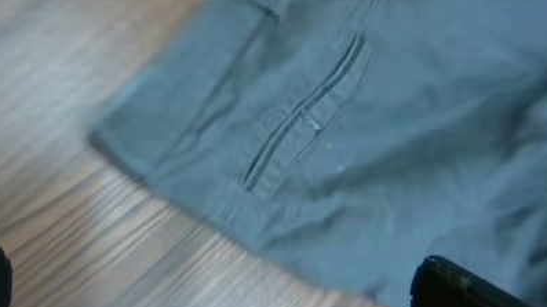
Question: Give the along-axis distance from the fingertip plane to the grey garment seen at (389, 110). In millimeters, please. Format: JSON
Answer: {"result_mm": 232}

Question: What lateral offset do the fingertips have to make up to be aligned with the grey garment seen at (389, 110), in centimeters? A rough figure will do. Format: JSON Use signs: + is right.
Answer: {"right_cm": 13}

